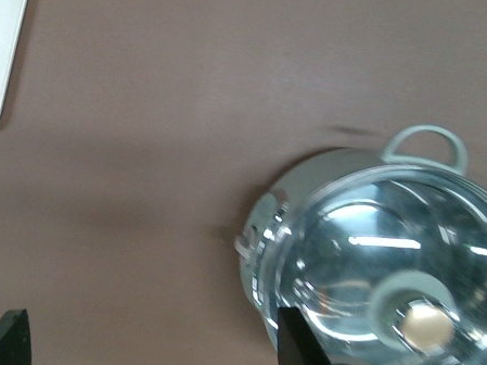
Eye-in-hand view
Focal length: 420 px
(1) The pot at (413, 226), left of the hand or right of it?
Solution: right
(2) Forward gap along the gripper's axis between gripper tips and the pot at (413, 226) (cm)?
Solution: 24.3
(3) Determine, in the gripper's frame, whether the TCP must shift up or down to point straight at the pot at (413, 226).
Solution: down
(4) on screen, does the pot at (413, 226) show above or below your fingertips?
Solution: above
